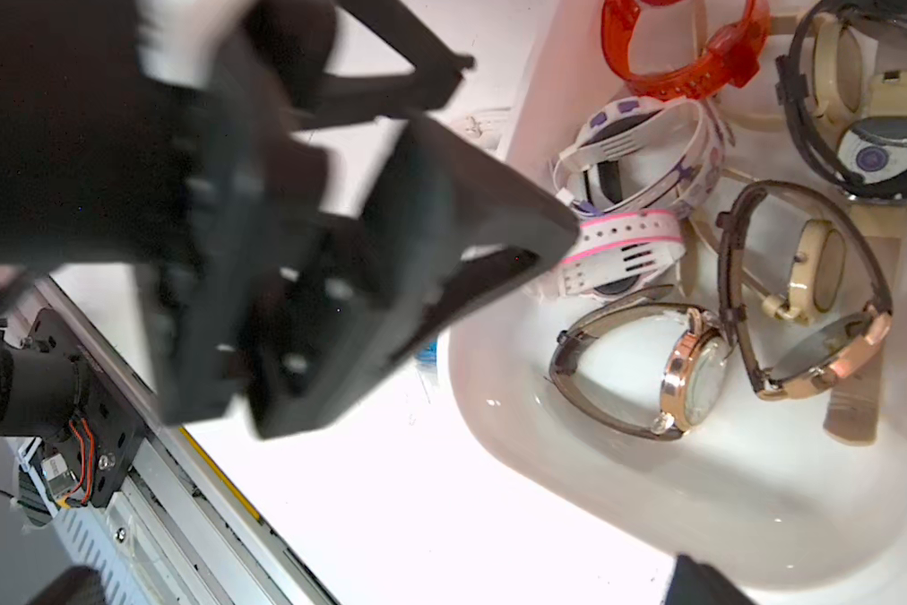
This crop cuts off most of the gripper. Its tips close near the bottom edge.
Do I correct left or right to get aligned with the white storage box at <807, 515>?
The white storage box at <807, 515>? right.

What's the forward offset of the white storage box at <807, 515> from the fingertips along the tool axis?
About 9.7 centimeters, forward only.

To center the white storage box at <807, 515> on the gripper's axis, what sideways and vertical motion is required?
You'd move 15.1 centimeters right and 9.1 centimeters down.

